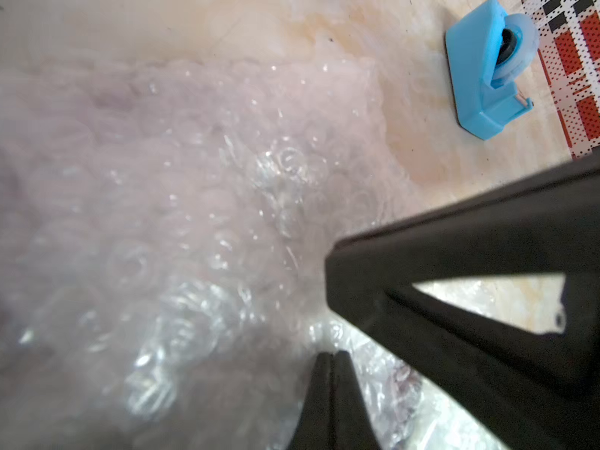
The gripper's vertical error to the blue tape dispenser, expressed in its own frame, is 3.8 in up.
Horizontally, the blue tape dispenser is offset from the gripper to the right.
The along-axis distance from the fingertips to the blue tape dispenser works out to 7.0 in.
